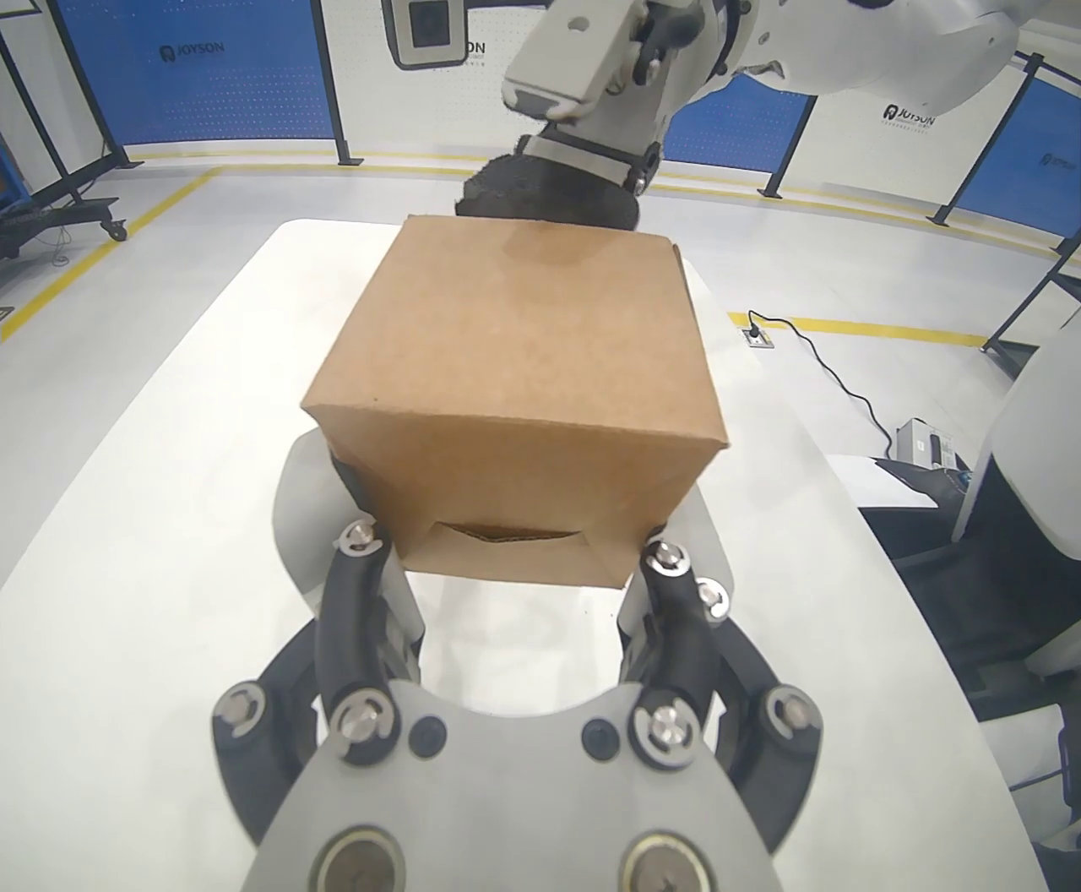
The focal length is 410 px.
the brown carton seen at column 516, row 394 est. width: 8.0cm.
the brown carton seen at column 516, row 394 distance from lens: 7.8cm.
